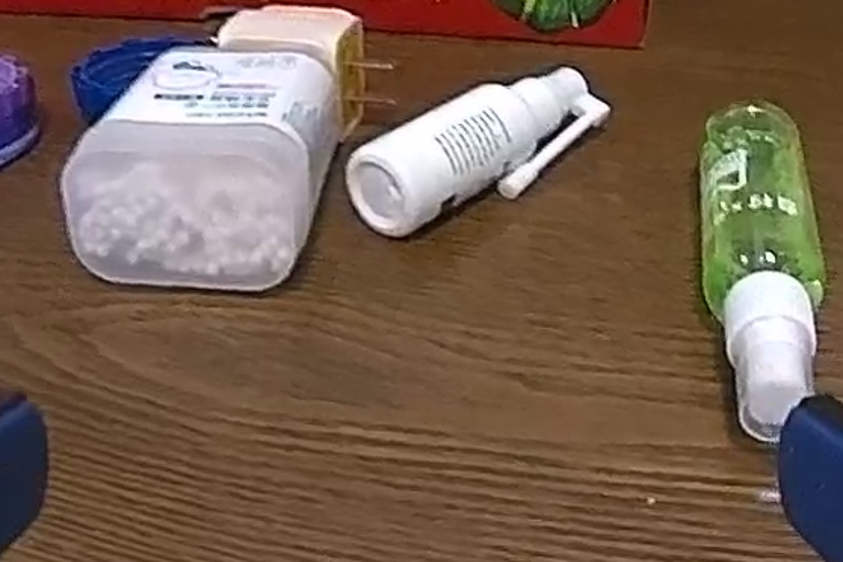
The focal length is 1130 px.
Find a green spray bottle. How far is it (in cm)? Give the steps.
Position in the image: (762, 259)
Edge pixels: (703, 275), (826, 270)
Size in the image = √((826 - 703)² + (275 - 270)²) = 123 px
Real size ≈ 3.2 cm
Depth = focal length × real size / size in the image = 1130 × 3.2 / 123 = 29.4 cm
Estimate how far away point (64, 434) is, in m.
0.25
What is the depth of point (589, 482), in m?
0.24
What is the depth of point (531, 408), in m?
0.26
